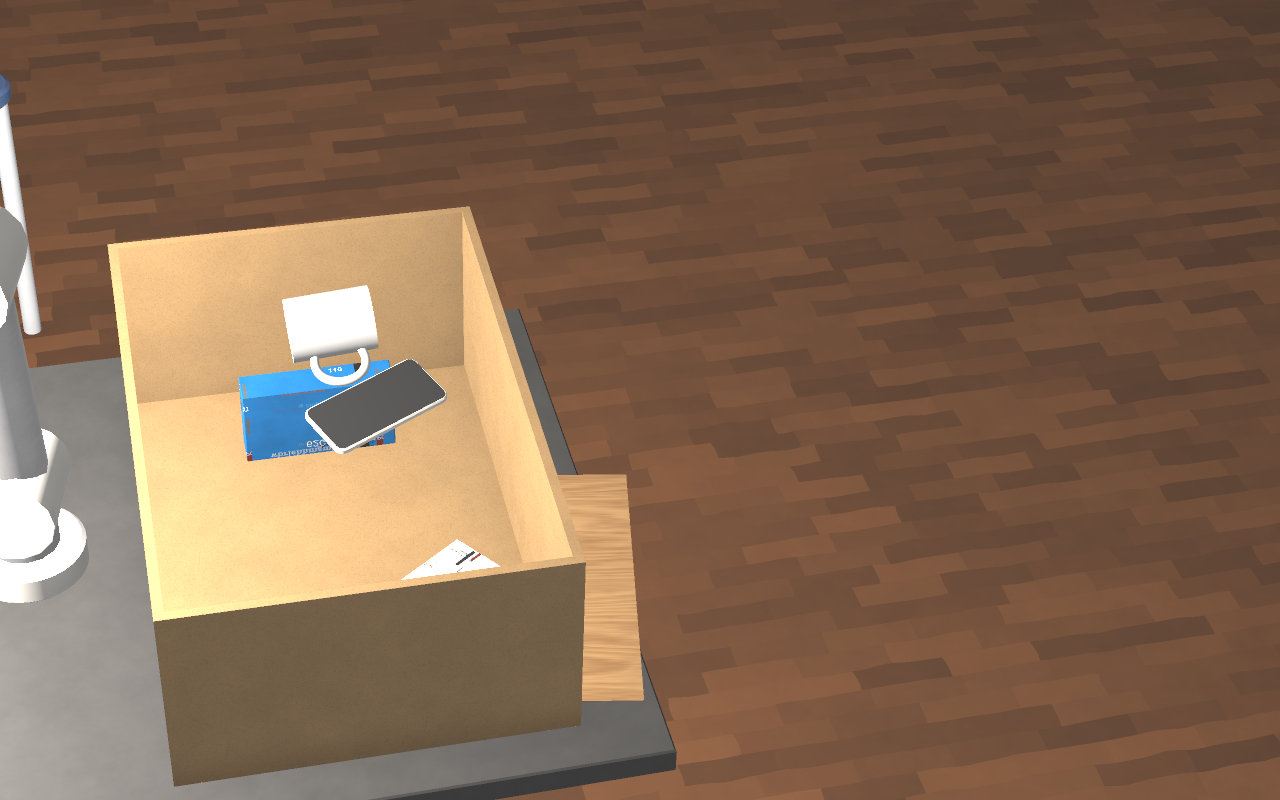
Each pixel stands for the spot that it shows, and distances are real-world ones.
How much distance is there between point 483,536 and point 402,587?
1.263ft

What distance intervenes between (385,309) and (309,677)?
613 millimetres

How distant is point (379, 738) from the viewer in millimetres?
2344

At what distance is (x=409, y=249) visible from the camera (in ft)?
8.919

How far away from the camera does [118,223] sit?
419.5 centimetres

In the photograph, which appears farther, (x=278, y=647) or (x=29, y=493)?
(x=29, y=493)

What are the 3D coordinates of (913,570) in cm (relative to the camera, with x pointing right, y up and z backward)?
(40.5, -25.2, -357.5)

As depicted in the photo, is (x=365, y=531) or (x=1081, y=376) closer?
(x=365, y=531)

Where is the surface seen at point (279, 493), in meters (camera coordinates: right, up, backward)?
(-0.396, -0.103, -2.650)

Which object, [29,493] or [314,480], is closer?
[29,493]

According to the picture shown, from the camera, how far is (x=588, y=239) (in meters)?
4.208

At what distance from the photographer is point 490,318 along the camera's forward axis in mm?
2593

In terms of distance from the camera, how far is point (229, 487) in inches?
104.54

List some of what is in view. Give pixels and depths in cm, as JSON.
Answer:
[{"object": "mug", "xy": [332, 329], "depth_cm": 263.3}]

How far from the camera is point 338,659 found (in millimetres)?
2265

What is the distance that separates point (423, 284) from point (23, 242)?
542mm

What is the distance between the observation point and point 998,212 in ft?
14.171

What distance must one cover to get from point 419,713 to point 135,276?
0.641 m
